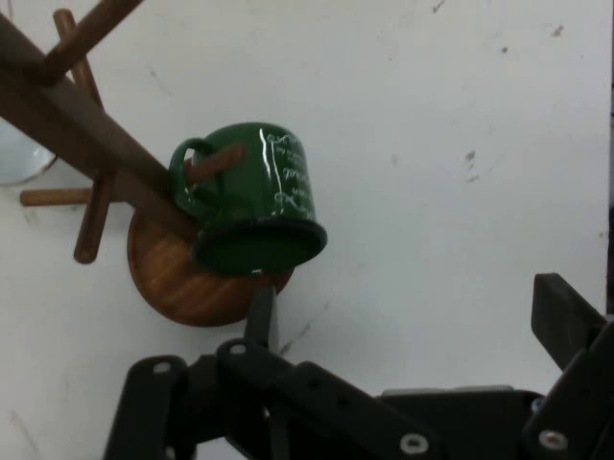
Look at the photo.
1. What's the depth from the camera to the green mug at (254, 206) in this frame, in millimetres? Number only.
347
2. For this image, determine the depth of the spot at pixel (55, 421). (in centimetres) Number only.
45.9
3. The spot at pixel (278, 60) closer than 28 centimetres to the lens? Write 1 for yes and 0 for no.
0
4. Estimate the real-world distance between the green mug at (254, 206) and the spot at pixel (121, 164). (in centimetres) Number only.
8.5
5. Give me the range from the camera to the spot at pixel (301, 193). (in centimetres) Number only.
37.1
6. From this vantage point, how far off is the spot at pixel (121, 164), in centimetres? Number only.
29.1
